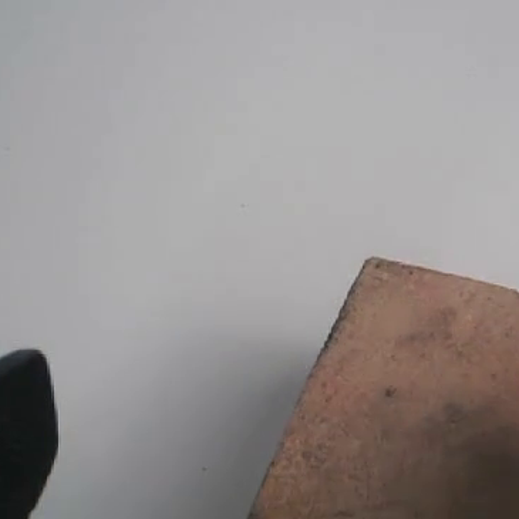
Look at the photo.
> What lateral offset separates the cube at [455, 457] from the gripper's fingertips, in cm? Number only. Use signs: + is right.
+2.4
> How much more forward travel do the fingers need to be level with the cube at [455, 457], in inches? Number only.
0.6
